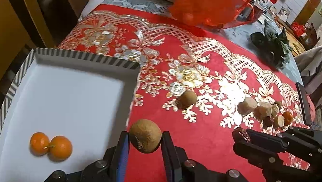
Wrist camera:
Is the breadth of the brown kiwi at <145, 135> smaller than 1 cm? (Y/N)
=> N.
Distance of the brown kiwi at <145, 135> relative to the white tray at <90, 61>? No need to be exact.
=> Roughly 18 cm.
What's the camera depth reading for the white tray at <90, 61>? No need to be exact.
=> Roughly 23 cm.
